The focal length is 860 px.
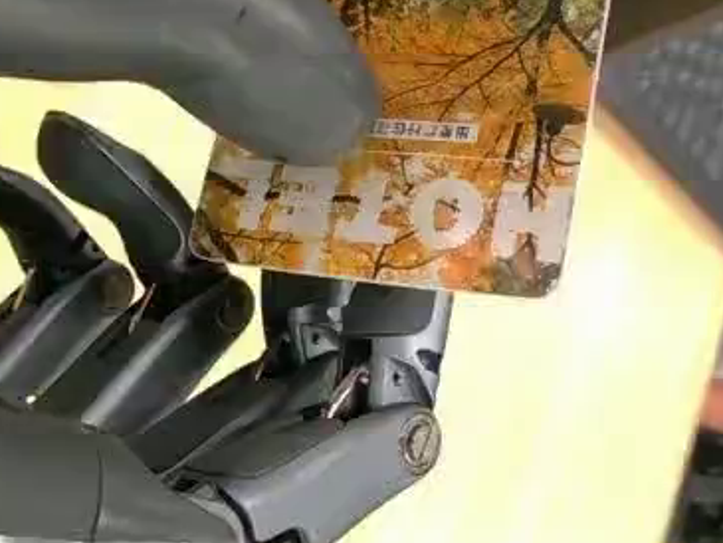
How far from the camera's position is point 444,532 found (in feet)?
1.304

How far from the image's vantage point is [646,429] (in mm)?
506

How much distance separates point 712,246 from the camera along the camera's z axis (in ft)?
1.742

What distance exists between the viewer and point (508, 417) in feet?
1.380

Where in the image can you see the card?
[440,28]
